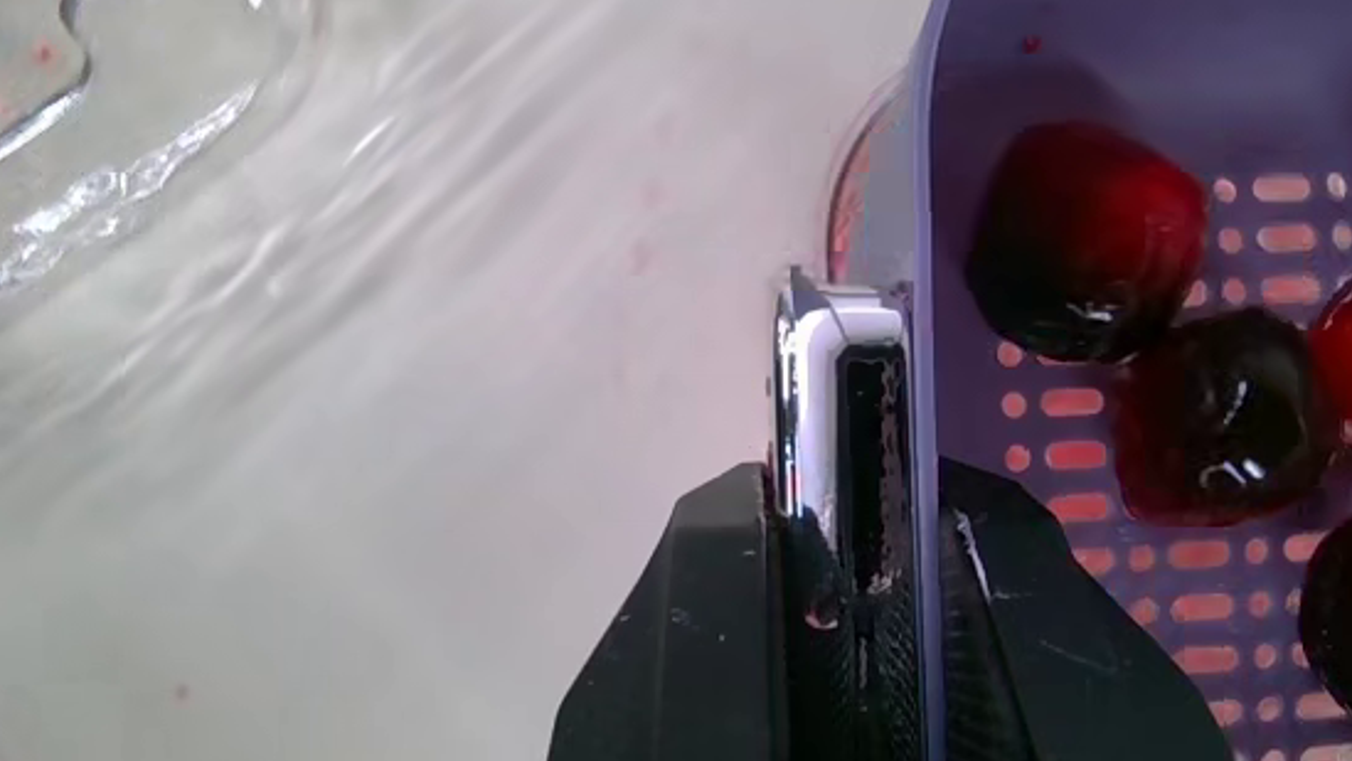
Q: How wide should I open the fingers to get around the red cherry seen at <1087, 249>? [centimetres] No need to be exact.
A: 3 centimetres
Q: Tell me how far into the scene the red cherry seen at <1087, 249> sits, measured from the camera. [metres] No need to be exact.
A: 0.12 metres
